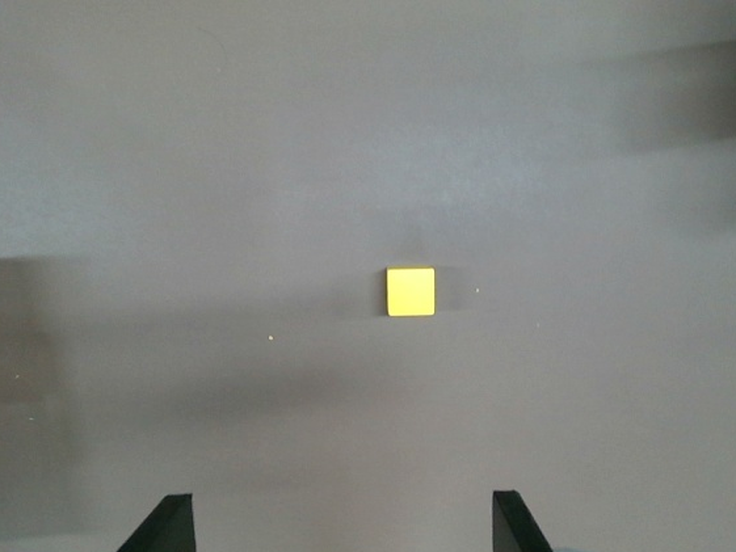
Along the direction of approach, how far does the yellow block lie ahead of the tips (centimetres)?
Approximately 39.6 centimetres.

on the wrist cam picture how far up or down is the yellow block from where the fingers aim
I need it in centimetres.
Up: 4.8 centimetres.

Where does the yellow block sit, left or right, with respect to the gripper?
Right.

